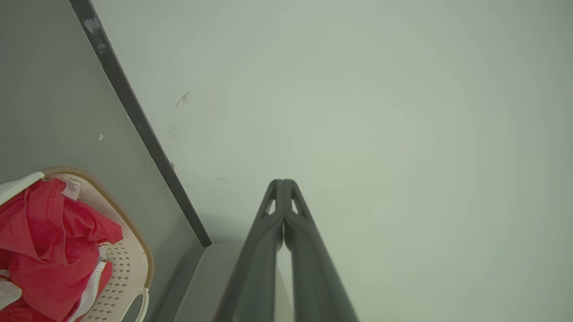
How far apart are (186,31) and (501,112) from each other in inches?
27.90

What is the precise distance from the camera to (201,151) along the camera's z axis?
614 mm

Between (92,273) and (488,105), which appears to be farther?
(488,105)

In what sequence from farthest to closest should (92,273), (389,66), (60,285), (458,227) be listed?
(458,227), (389,66), (92,273), (60,285)

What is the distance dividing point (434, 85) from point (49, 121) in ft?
2.499

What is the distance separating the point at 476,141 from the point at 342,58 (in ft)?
1.241

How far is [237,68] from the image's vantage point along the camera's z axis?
1.602ft

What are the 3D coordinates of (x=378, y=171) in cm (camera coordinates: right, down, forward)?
(24.7, 4.4, 58.7)

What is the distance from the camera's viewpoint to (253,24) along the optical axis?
0.440m

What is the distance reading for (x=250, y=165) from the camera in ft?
2.053

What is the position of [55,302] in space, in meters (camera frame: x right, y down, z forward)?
(-0.332, 0.213, 0.290)

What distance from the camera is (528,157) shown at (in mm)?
510

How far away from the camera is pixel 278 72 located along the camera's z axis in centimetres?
48.6

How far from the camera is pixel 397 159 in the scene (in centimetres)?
56.1

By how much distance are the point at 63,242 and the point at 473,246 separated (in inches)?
39.41

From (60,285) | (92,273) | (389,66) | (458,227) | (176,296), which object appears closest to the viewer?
(60,285)

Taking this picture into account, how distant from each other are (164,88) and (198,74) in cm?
9.9

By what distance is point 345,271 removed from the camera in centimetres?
82.3

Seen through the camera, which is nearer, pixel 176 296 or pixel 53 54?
pixel 53 54

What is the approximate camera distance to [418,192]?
60.5 cm

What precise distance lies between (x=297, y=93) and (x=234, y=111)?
0.525ft

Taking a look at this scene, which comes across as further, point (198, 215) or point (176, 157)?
point (198, 215)

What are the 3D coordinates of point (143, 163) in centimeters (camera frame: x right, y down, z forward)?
(-39.3, 2.3, 60.2)
